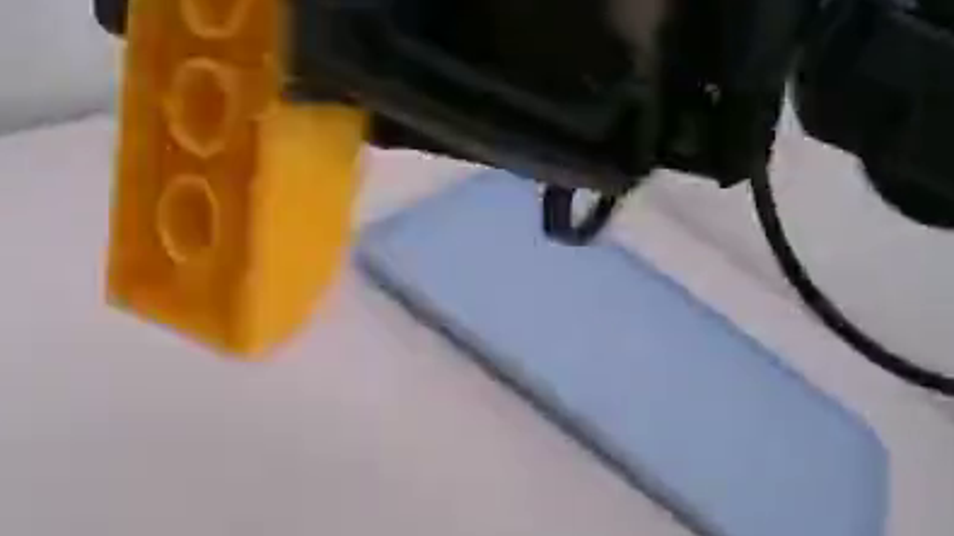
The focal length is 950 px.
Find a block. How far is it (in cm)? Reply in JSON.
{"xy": [192, 107], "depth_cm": 11.8}
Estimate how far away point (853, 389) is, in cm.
81.5
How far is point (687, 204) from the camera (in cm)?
94.5
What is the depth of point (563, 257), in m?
0.731
